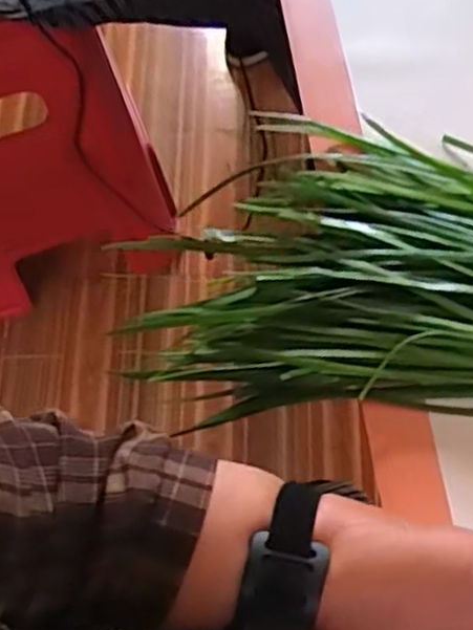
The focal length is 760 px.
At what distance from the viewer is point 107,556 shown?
1.038 feet

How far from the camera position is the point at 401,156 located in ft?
1.574

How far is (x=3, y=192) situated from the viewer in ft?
3.647

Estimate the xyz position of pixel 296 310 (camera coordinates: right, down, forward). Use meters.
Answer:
(0.034, -0.001, 0.427)

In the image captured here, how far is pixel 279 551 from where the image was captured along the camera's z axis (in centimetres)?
32.2

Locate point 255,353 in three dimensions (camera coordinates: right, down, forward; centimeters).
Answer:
(1.1, 2.3, 42.3)

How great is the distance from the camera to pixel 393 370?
0.403 meters

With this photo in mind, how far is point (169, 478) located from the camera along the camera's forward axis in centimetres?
33.6

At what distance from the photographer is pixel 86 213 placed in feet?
3.832

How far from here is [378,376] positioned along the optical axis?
402 millimetres

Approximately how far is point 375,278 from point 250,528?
0.163 metres

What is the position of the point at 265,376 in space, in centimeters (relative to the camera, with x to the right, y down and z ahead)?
(1.7, 3.5, 42.0)

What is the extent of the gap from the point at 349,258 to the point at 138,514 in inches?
7.52

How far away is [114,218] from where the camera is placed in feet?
3.880
